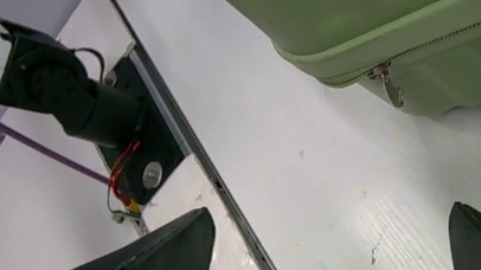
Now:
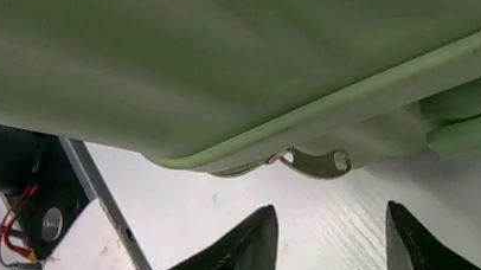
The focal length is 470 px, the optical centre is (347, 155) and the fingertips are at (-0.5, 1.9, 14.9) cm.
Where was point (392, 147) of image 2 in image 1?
[462, 95]
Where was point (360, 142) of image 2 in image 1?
[436, 85]
